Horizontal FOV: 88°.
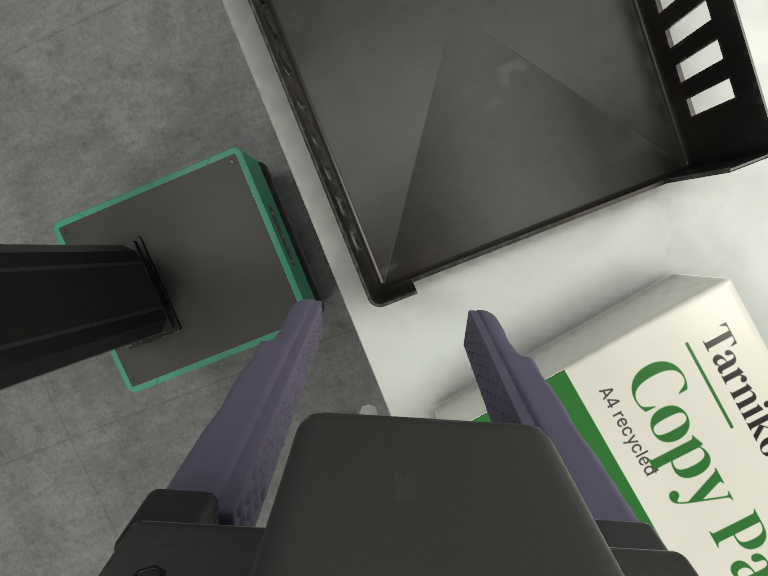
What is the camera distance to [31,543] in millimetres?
1168

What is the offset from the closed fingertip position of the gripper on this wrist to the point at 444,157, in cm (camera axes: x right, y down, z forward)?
(4.1, -11.2, 12.4)

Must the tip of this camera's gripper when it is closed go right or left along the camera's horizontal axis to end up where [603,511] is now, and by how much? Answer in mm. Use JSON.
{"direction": "right", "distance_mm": 37}

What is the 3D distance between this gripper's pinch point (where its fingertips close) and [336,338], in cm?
92.9

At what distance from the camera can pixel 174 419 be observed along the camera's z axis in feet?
3.663

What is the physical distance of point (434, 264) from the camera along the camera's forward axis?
30.0cm

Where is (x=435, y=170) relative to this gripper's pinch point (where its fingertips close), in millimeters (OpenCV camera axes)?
(34, -102, 125)

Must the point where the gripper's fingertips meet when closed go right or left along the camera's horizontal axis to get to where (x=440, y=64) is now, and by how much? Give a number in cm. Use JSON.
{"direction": "right", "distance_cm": 3.7}

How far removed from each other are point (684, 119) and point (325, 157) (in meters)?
0.254

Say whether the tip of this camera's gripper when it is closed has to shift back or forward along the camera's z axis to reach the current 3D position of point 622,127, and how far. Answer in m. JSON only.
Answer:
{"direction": "forward", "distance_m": 0.119}

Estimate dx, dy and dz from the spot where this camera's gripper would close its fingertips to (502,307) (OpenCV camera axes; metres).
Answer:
(0.088, 0.000, 0.138)

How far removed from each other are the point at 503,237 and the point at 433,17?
16.6 cm

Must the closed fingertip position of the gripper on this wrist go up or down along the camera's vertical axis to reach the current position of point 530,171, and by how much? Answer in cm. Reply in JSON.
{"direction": "up", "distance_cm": 10.1}

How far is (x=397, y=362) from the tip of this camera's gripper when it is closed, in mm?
152

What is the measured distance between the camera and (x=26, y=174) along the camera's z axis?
41.64 inches

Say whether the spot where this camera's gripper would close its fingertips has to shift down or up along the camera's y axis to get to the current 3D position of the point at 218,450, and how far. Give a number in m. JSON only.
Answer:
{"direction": "down", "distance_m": 0.019}

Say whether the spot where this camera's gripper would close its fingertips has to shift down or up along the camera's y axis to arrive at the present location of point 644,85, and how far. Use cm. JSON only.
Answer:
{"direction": "up", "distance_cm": 16.0}

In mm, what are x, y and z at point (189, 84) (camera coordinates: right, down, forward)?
(-504, -528, 1022)

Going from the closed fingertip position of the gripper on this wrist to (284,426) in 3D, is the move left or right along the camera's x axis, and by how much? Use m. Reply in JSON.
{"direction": "left", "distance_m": 0.031}

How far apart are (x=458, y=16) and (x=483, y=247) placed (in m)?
0.166
